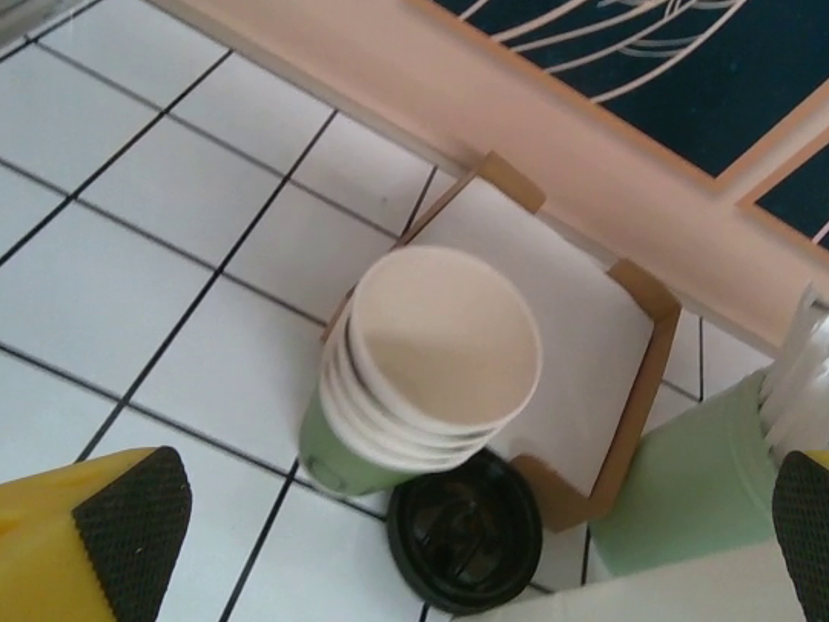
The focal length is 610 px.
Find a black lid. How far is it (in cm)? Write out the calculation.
Pixel: (464, 526)
Endpoints: (397, 567), (536, 509)
Apparent size = sqrt((536 - 397)^2 + (567 - 509)^2) = 151 px
Physical size ≈ 8.8 cm
Distance = focal length * physical size / apparent size = 610 * 8.8 / 151 = 35.5 cm
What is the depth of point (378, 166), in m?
0.515
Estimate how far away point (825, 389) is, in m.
0.275
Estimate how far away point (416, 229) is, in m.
0.455
